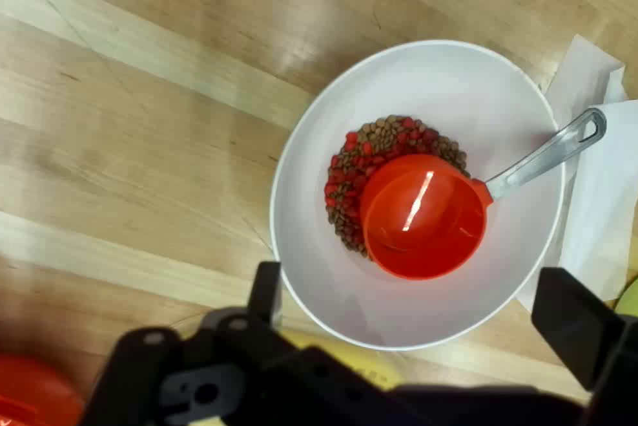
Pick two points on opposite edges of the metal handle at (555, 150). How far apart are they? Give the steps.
Actual size: about 7.5 cm
Edge pixels: (491, 197), (604, 116)
Apparent size = sqrt((604 - 491)^2 + (197 - 116)^2) = 139 px
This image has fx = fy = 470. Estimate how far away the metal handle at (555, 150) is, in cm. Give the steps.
Depth = focal length * actual size / apparent size = 470 * 7.5 / 139 = 25.4 cm
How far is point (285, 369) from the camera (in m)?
0.092
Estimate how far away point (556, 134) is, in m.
0.264
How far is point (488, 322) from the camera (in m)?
0.394
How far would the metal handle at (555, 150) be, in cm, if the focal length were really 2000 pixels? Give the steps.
Depth = focal length * actual size / apparent size = 2000 * 7.5 / 139 = 107.9 cm
